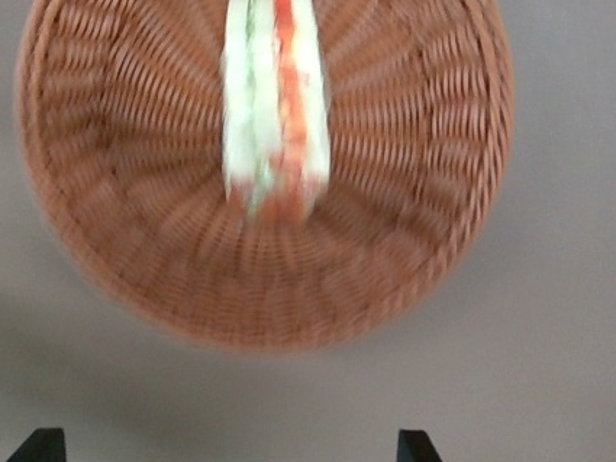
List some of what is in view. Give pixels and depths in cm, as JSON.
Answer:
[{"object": "reddish-brown wicker basket", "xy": [100, 193], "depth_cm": 37.8}, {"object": "sandwich", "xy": [274, 99], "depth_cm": 28.0}]

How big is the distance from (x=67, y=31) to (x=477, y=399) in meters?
0.394

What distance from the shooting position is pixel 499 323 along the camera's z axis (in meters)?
0.430

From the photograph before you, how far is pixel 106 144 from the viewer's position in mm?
382

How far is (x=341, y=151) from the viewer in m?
0.377

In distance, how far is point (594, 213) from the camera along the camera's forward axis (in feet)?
1.328

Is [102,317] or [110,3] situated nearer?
[110,3]

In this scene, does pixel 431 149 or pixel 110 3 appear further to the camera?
pixel 431 149

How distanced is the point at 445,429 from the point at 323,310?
16.6 cm

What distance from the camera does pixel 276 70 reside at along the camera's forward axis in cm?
28.9

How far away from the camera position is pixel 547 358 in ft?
1.440

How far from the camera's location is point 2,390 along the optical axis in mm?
448

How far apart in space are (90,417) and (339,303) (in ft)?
0.793

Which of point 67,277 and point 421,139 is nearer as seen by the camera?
point 421,139

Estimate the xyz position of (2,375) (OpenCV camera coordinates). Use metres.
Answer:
(-0.252, 0.119, 0.444)

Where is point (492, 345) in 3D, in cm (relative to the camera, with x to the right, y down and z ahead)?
(14.1, 8.8, 43.5)

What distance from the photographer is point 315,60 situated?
0.988ft

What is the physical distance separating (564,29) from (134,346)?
0.377m
